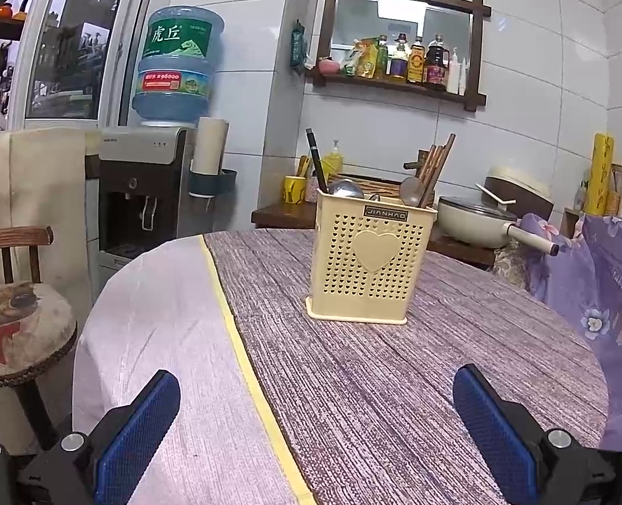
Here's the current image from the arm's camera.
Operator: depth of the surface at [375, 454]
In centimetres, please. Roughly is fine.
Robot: 21 cm
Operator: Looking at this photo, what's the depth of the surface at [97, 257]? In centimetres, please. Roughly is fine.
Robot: 100 cm
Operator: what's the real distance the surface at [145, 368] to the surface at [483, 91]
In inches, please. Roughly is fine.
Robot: 61 in
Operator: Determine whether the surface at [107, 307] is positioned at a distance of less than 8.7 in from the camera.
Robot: No
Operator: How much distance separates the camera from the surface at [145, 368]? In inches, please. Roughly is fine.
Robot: 11 in
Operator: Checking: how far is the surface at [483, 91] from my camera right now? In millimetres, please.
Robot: 1234 mm
